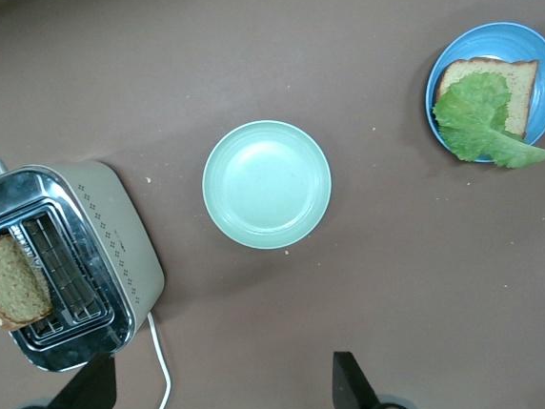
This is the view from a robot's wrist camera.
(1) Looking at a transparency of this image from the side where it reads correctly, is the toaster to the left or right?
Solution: left
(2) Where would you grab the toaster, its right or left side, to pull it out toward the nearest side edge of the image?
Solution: left
